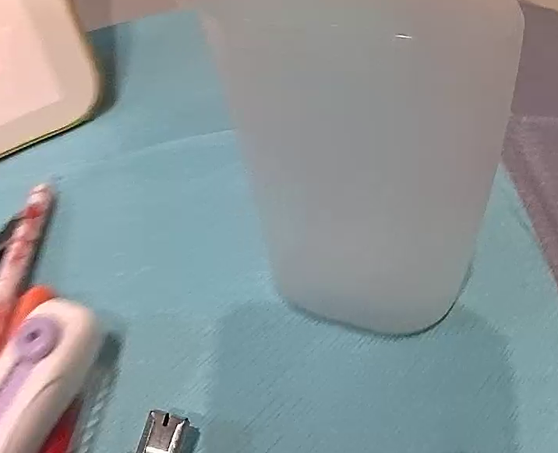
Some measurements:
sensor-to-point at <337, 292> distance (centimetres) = 14
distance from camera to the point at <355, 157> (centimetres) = 10
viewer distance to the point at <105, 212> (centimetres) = 20
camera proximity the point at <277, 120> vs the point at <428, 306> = point at <277, 120>
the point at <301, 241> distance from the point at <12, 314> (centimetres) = 11
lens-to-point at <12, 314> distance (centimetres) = 15
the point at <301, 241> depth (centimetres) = 13
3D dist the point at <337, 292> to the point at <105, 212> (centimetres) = 11
